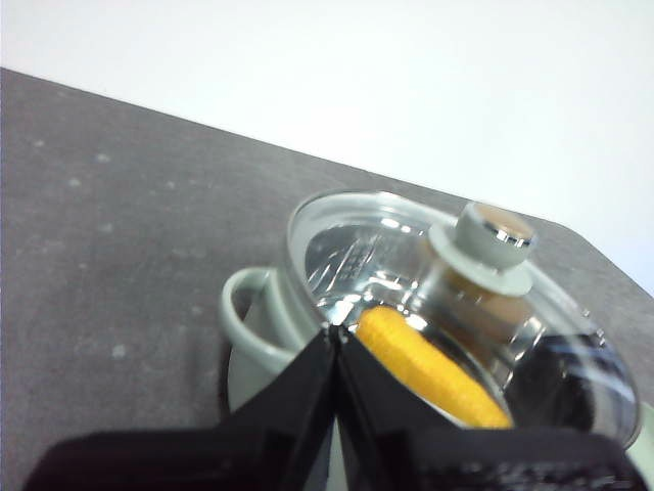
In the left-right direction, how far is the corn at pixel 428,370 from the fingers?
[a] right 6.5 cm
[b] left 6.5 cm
[a] right 6.5 cm

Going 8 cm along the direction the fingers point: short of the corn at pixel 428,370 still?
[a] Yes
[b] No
[a] Yes

